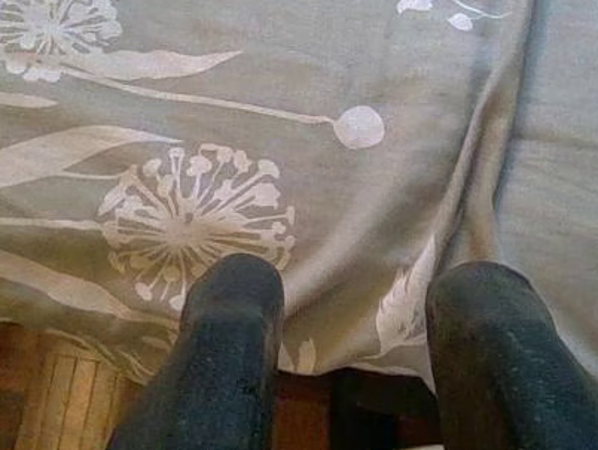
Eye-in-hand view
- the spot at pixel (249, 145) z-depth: 10.0 inches
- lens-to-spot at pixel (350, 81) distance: 10.0 inches
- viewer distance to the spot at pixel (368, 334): 10.0 inches
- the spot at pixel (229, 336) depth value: 2.8 inches
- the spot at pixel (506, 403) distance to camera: 2.5 inches
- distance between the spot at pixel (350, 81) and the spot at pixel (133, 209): 4.2 inches
